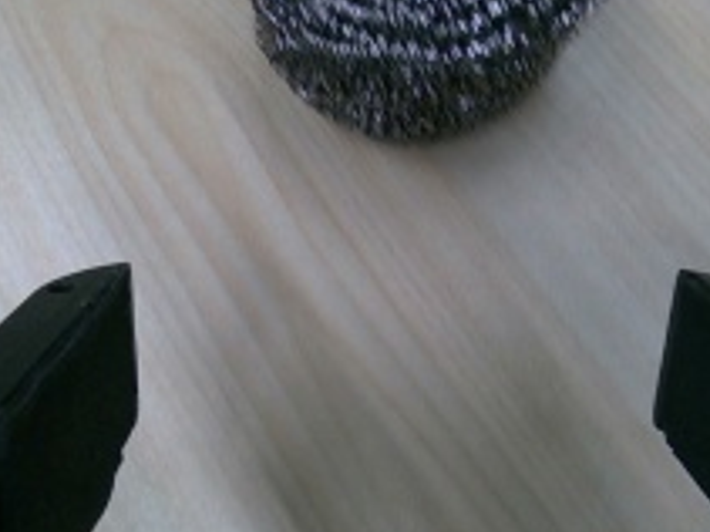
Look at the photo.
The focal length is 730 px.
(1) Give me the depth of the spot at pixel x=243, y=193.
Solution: Somewhere near 14.0 cm.
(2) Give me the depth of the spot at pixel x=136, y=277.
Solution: Somewhere near 13.8 cm.
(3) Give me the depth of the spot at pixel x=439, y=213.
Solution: Somewhere near 13.8 cm.
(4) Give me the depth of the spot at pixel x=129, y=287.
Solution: Somewhere near 8.9 cm.
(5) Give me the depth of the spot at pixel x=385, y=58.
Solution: Somewhere near 10.6 cm.
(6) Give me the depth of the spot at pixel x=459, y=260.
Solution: Somewhere near 13.6 cm.
